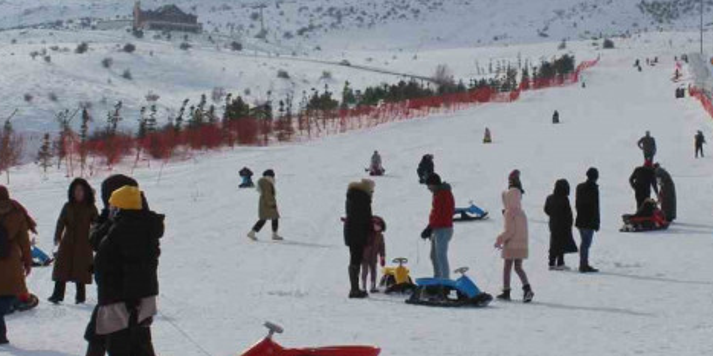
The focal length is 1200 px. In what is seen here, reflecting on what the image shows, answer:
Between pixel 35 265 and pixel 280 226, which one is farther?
pixel 280 226

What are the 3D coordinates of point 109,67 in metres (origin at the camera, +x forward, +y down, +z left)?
(71.24, -6.44, 14.39)

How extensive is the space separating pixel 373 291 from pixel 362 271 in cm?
84

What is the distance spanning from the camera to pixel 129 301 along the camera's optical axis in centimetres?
850

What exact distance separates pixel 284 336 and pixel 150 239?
13.1 feet

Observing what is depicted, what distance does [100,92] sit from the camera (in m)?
63.4

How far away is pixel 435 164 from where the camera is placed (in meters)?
36.5

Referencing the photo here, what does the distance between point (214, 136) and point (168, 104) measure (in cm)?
2099

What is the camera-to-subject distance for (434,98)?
59.7 metres

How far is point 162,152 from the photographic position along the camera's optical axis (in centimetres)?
4157

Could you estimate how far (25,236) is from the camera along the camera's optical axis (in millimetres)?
12004

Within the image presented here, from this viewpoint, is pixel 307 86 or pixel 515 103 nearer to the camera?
pixel 515 103

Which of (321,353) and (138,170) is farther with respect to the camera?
(138,170)

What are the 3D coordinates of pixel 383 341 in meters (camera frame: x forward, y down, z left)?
(12.05, 1.63, -0.28)

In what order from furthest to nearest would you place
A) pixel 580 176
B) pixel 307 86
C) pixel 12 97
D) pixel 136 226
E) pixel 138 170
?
pixel 307 86 > pixel 12 97 > pixel 138 170 > pixel 580 176 > pixel 136 226

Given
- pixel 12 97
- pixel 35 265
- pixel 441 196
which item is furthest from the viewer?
pixel 12 97

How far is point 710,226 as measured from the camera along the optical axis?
22459mm

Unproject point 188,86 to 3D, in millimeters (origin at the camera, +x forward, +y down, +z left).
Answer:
(70939, -5361, 9770)

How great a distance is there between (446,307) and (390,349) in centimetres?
303

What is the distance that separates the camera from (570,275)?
17173 millimetres

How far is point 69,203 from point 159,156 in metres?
28.0

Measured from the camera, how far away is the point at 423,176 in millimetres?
27457

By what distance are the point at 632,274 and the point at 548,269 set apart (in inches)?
50.2
